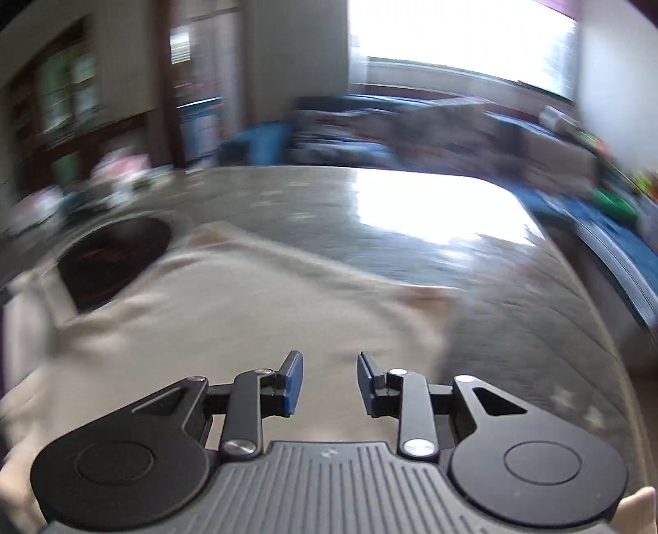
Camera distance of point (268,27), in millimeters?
Roughly 1532 mm.
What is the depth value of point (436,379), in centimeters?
The depth is 19.5 cm.
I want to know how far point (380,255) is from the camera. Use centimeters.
Close to 31.4 cm.
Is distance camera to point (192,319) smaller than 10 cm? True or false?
false
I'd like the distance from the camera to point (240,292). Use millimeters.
Point (240,292) sits about 261 mm away.
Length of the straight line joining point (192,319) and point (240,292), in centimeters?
It's about 4.9 cm.
